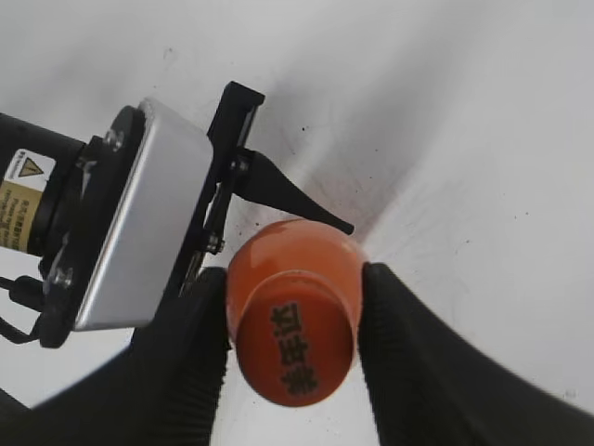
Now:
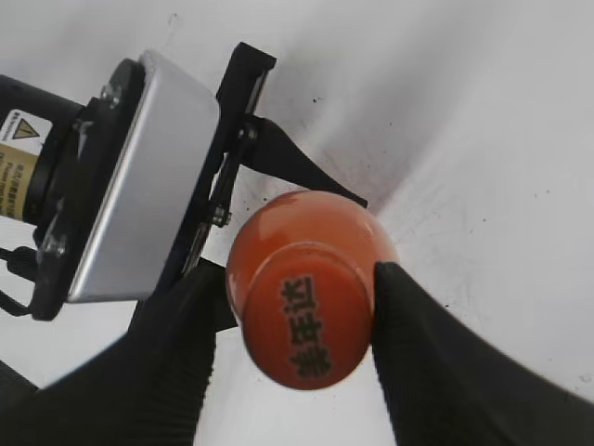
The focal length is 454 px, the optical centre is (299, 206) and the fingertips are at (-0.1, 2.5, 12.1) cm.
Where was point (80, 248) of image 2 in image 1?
[86, 280]
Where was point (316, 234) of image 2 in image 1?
[302, 262]
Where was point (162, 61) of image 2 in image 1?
[161, 108]
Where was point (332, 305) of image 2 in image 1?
[317, 328]
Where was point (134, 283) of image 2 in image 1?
[135, 311]
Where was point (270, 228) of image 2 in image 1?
[261, 256]
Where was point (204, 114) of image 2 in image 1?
[198, 155]
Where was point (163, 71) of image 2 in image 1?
[162, 117]
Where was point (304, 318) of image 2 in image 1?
[292, 341]
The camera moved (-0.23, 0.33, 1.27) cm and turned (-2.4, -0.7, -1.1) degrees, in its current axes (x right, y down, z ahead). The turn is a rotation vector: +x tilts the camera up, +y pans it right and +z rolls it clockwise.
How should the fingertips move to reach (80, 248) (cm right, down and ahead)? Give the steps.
Same point in image 1: (86, 280)
Lens distortion: small
Without the rotation = (86, 280) rotated by (2.4, 0.7, 1.1) degrees = (93, 256)
Parallax in x = 93 - 80 = 13 px
Pixels from centre = 93 - 299 = -206 px
Depth = (focal length * move right - pixels from centre * move ahead) / parallax = (454 * (-0.23) - (-206) * 1.27) / 13 = (-104.42 - (-261.62)) / 13 = 157.2 / 13 = 12.1 cm
Right of the camera = (x - centre x) * depth / focal length = (80 - 299) * 12.1 / 454 = -5.8 cm
Down from the camera = (y - centre y) * depth / focal length = (248 - 206) * 12.1 / 454 = 1.1 cm
From the fingertips = (right, down, depth) - fingertips = (-5.8, 1.1, 12.1) - (-0.1, 2.5, 12.1) = (-5.7, -1.4, 0.0) cm
Between the fingers? no
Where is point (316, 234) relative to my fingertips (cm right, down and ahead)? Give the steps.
Same point in image 1: (302, 262)
Lens distortion: small
Without the rotation = (302, 262) rotated by (2.4, 0.7, 1.1) degrees = (307, 243)
Parallax in x = 307 - 316 = -9 px, too small to triangulate
Depth by eye: about 13.3 cm
Right of the camera = (x - centre x) * depth / focal length = (316 - 299) * 13.3 / 454 = 0.5 cm
Down from the camera = (y - centre y) * depth / focal length = (234 - 206) * 13.3 / 454 = 0.8 cm
From the fingertips = (right, down, depth) - fingertips = (0.5, 0.8, 13.3) - (-0.1, 2.5, 12.1) = (0.6, -1.7, 1.2) cm
Between the fingers? no
